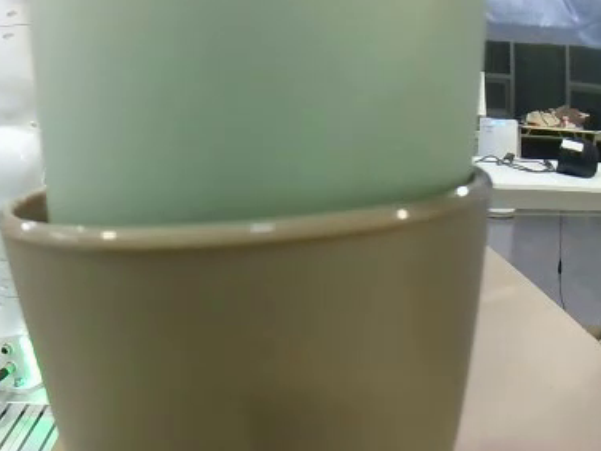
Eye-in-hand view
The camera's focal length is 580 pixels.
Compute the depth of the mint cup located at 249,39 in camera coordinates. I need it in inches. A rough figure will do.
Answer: The depth is 2 inches.
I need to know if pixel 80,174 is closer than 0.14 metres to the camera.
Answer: Yes.
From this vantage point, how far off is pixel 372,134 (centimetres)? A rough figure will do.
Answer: 6 centimetres or so.
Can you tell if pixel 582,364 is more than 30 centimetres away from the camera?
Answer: Yes.
